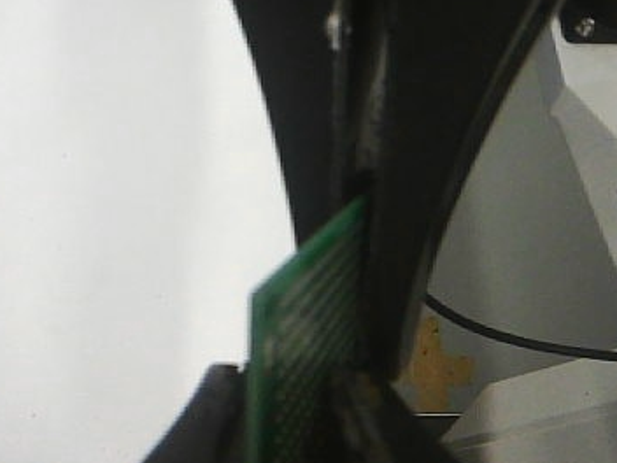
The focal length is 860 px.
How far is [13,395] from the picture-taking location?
307 millimetres

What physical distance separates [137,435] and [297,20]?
22.0cm

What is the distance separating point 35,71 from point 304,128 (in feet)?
0.919

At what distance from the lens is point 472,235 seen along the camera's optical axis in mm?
1245

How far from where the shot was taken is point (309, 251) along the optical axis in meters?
0.104

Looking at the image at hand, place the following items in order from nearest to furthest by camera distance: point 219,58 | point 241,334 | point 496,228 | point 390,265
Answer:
1. point 390,265
2. point 241,334
3. point 219,58
4. point 496,228

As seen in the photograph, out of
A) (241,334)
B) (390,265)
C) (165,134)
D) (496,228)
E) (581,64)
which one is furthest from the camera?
(496,228)

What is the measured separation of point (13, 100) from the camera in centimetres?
36.6

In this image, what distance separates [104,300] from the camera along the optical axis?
0.329 metres

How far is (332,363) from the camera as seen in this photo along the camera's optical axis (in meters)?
0.120

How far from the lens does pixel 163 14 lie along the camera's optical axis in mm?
401

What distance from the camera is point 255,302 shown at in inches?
3.55

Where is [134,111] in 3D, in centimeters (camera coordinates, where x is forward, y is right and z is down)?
(37.3, -7.6, -5.2)

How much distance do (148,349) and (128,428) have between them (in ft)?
0.099

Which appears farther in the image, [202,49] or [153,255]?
[202,49]

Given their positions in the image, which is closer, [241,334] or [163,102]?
[241,334]

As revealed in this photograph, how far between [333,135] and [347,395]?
3.8 cm

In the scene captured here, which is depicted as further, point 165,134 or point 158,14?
point 158,14

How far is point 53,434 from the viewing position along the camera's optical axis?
30.3 cm

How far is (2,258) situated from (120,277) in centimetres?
4.6

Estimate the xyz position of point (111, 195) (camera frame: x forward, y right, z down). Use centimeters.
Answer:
(35.2, -8.1, -1.5)

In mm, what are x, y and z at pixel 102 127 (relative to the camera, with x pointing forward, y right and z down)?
(367, -88, -45)

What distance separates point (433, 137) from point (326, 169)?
17 millimetres
